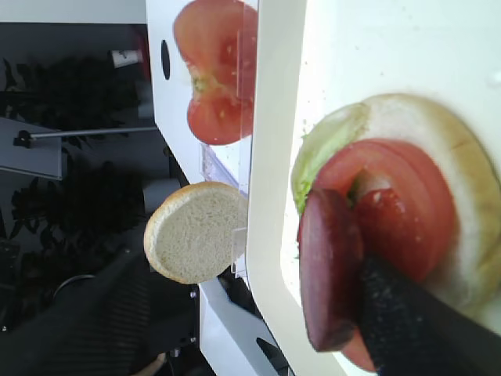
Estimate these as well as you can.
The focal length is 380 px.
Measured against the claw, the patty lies right.
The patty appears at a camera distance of 11.8 cm.
